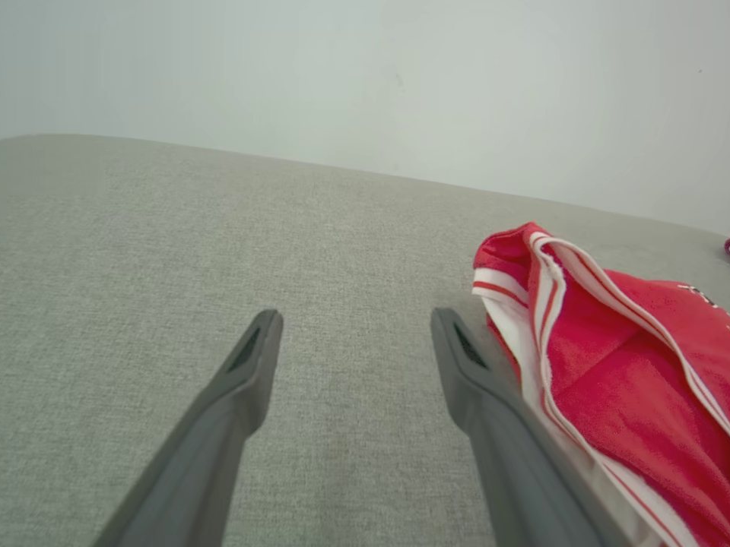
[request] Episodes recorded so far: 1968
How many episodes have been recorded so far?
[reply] 1968 episodes
[request] i need the depth for the garment at (636,380)
[reply] 17.1 cm
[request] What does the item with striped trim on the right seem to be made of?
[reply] Soft fabric
[request] What's the range from the camera to the spot at (551,379)?
[reply] 16.8 cm
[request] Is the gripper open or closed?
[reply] Open
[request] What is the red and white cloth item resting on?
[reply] A grey surface
[request] what is distance of the spot at (484,121) to the camera
[reply] 67.3 cm
